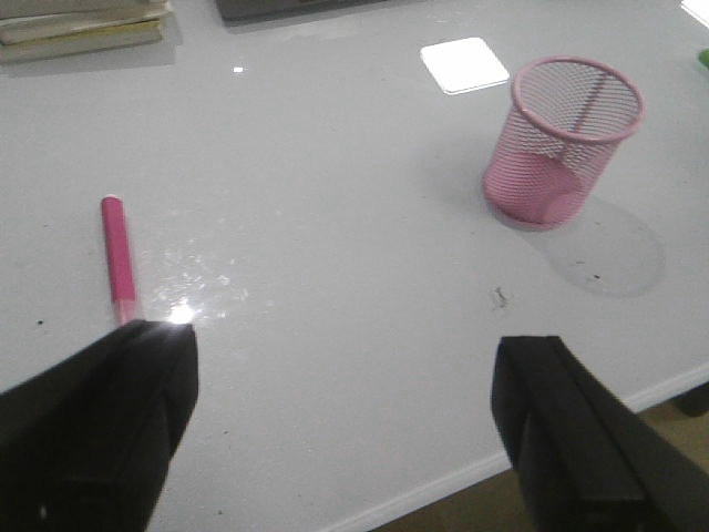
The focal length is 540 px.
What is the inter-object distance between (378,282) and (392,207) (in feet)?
0.233

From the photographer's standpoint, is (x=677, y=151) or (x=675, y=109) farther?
(x=675, y=109)

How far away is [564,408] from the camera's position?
8.5cm

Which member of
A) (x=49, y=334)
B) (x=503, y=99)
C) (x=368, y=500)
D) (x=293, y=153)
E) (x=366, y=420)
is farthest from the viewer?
(x=503, y=99)

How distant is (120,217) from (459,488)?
0.296 metres

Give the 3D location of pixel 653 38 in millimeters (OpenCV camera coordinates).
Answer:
(319, -218, 587)

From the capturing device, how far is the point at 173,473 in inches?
12.27

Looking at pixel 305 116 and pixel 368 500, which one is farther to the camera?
pixel 305 116

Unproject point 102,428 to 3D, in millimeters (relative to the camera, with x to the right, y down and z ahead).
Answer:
(-37, 27, 79)

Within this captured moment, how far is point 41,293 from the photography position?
1.237 feet

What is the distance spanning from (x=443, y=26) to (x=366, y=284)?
338 millimetres

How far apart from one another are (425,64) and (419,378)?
0.329 meters

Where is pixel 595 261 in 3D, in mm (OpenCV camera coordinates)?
(180, 15, 411)

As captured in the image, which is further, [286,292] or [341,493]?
[286,292]

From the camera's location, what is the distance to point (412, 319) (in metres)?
0.376

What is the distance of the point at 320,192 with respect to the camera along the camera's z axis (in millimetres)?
441

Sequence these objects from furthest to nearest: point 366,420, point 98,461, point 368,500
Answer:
point 366,420 → point 368,500 → point 98,461

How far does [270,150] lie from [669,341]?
13.20 inches

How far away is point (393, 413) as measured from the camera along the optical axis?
1.106 feet

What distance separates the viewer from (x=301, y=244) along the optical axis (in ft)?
1.343

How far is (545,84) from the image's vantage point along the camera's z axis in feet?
1.327

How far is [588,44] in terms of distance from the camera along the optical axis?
57.5cm

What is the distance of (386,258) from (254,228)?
10.4cm
